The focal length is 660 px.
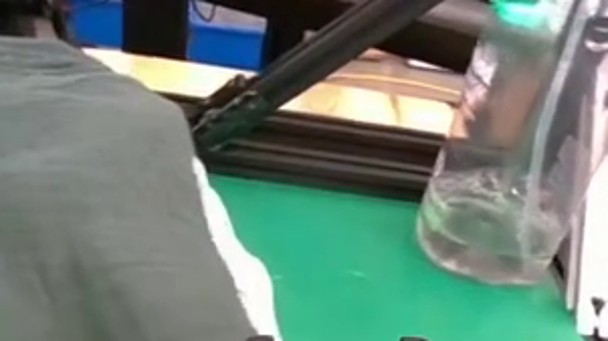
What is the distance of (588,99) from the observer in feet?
1.14

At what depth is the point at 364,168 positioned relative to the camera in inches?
16.98

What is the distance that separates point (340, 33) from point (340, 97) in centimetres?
19.6

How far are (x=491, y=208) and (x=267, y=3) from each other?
37.1cm

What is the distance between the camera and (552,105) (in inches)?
13.87

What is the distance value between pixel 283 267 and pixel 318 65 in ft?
0.38

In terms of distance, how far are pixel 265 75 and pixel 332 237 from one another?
0.336 feet

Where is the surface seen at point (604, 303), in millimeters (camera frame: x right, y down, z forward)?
(165, 74, 365)

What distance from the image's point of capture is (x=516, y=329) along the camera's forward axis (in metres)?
0.35

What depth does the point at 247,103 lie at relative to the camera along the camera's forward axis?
0.39 m

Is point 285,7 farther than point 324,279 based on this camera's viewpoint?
Yes

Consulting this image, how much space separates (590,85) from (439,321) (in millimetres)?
141

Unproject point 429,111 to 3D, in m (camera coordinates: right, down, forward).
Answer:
(0.105, -0.048, 0.578)

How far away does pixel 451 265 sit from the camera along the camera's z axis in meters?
0.38

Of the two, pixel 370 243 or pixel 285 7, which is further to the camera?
pixel 285 7

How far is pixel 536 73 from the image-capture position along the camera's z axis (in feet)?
1.14

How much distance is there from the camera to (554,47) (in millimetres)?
338

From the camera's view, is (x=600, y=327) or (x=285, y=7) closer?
(x=600, y=327)

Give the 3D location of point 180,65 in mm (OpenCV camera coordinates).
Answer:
(-104, -87, 557)

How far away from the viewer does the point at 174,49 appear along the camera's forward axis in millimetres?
719

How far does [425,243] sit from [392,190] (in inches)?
2.16
